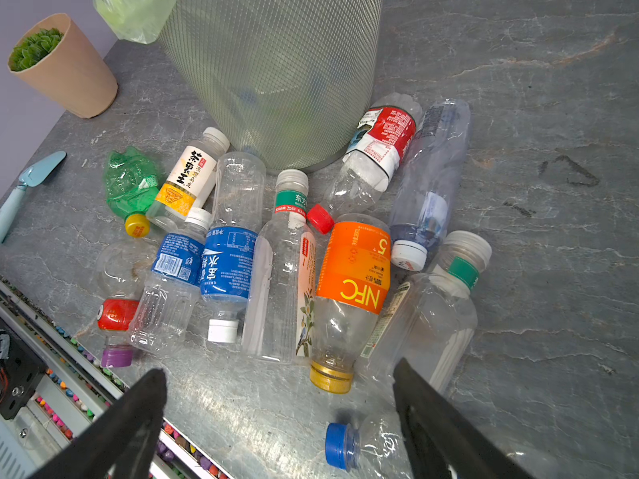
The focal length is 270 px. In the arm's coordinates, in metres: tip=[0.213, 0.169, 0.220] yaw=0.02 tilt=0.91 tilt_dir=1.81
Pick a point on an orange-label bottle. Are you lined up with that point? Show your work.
Orange-label bottle: pixel (354, 282)
Spot straight below the gripper: (328, 367)
Gap right in the image: about 0.031 m
Gap up in the image: about 0.068 m
Image right, in the arm's axes = (cos(yaw), sin(yaw)) = (cos(0.02), sin(0.02)) = (1.000, 0.020)
Image up, in the arm's axes = (-sin(yaw), cos(yaw)) = (-0.020, 1.000)
Move = gap right * image right + gap up * image up = 0.031 * (1.000, 0.020) + 0.068 * (-0.020, 1.000) = (0.030, 0.069) m
Target = tip + move = (0.213, 0.169) + (0.030, 0.069) = (0.243, 0.238) m
Distance to move = sqrt(0.030^2 + 0.069^2) = 0.075 m
Lined up (within 0.02 m)? 0.075 >= 0.02, so no
